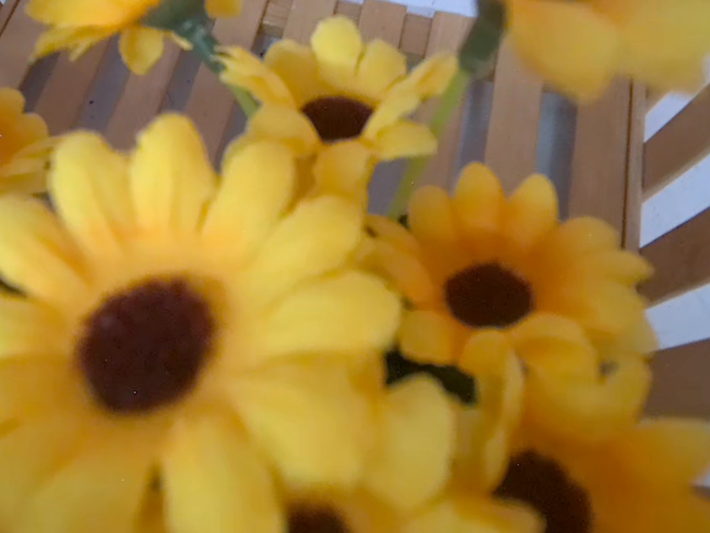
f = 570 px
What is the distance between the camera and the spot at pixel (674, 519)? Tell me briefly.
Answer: Looks like 6.8 cm.
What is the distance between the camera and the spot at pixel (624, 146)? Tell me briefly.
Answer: Looks like 23.1 cm.
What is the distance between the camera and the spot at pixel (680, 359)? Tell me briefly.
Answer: Looks like 18.9 cm.
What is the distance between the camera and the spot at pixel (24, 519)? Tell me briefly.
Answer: Looks like 5.0 cm.
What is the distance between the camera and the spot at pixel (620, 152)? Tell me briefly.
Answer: Looks like 23.0 cm.
